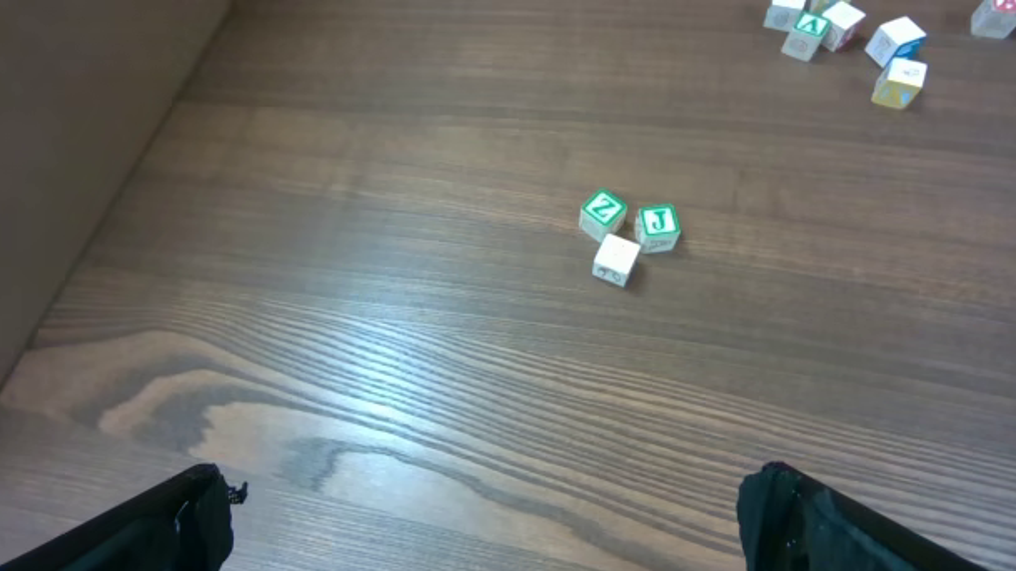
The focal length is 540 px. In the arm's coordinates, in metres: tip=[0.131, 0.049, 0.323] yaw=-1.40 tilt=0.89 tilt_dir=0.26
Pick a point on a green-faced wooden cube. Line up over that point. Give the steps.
Green-faced wooden cube: pixel (656, 226)
Spot straight below the gripper: (542, 535)
Offset right in the image: about 0.106 m
Offset up in the image: about 0.243 m
Image right, in the arm's axes = (cos(yaw), sin(yaw)) = (cos(-1.40), sin(-1.40)) = (0.170, -0.985)
Image up, in the arm's axes = (-sin(yaw), cos(yaw)) = (0.985, 0.170)
Move = offset right * image right + offset up * image up = 0.106 * (0.170, -0.985) + 0.243 * (0.985, 0.170) = (0.257, -0.063) m
Target = tip + move = (0.131, 0.049) + (0.257, -0.063) = (0.388, -0.014) m
Length of the move = sqrt(0.257^2 + (-0.063)^2) = 0.265 m
Lined up already (within 0.02 m)? 0.265 >= 0.02, so no
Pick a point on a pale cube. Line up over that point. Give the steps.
Pale cube: pixel (616, 257)
Spot straight below the gripper: (542, 535)
Offset right in the image: about 0.069 m
Offset up in the image: about 0.213 m
Image right, in the arm's axes = (cos(yaw), sin(yaw)) = (cos(-1.40), sin(-1.40)) = (0.170, -0.985)
Image up, in the arm's axes = (-sin(yaw), cos(yaw)) = (0.985, 0.170)
Move = offset right * image right + offset up * image up = 0.069 * (0.170, -0.985) + 0.213 * (0.985, 0.170) = (0.222, -0.032) m
Target = tip + move = (0.131, 0.049) + (0.222, -0.032) = (0.353, 0.017) m
Length of the move = sqrt(0.222^2 + (-0.032)^2) = 0.224 m
Lined up already (within 0.02 m)? 0.224 >= 0.02, so no
